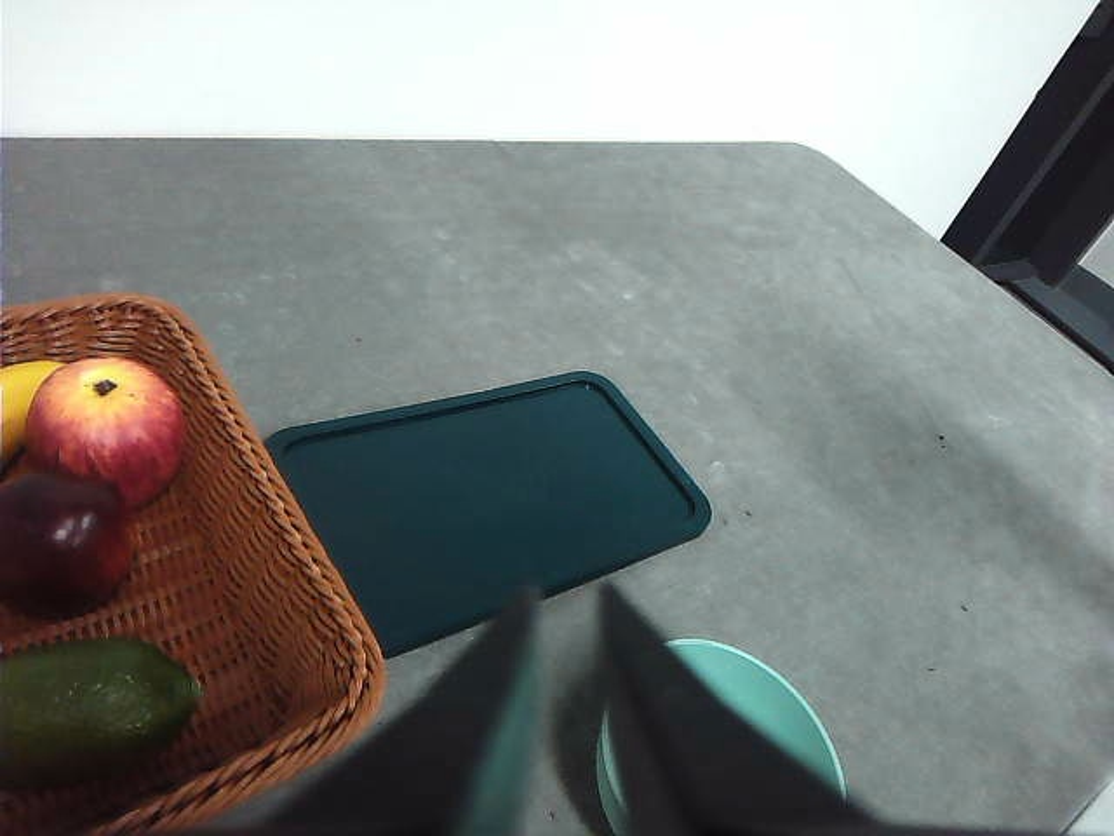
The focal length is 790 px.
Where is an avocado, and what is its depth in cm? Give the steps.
Pixel: (89, 701)
Endpoints: (101, 638), (101, 777)
Apparent span = 777 - 638 = 139 px
Real span ≈ 5.2 cm
Distance from the camera = focal length · real span / apparent span = 790 · 5.2 / 139 = 29.6 cm
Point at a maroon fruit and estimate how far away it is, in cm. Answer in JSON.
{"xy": [61, 540], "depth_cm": 33.4}
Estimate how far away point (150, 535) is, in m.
0.41
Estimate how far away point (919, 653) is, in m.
0.52
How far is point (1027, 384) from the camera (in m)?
0.83
